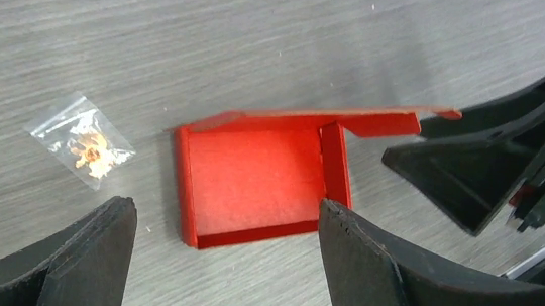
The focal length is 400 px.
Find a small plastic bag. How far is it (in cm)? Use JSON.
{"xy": [74, 130], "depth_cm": 26.0}
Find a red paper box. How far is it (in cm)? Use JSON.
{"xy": [257, 171], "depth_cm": 30.7}
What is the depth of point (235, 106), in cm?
30.5
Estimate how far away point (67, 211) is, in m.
0.255
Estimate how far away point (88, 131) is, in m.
0.262
